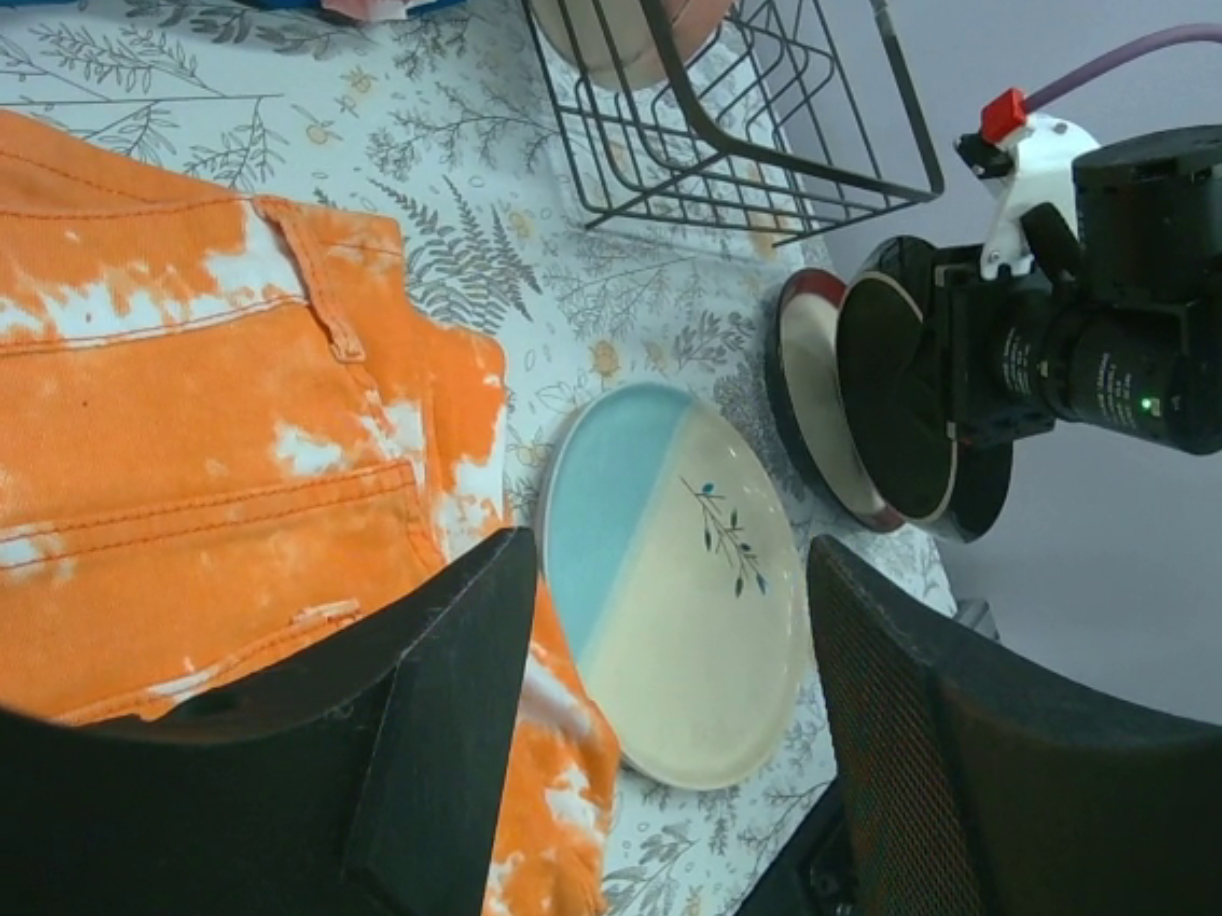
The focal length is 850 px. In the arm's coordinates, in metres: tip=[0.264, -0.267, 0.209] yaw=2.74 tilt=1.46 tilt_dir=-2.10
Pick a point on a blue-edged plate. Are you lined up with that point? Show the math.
Blue-edged plate: pixel (669, 544)
Going straight down, the gripper lands at: (196, 700)
Offset right in the image ≈ 0.204 m
Offset up in the image ≈ 0.118 m
Image right, in the arm's axes = (cos(yaw), sin(yaw)) = (cos(2.74), sin(2.74)) = (-0.920, 0.391)
Image up, in the arm's axes = (-sin(yaw), cos(yaw)) = (-0.391, -0.920)
Move = offset right × image right + offset up × image up = 0.204 × (-0.920, 0.391) + 0.118 × (-0.391, -0.920) = (-0.234, -0.029) m
New position = tip + move = (0.264, -0.267) + (-0.234, -0.029) = (0.030, -0.296) m
Distance to move = √((-0.234)² + (-0.029)²) = 0.236 m
Lined up (within 0.02 m)? 0.236 ≥ 0.02, so no
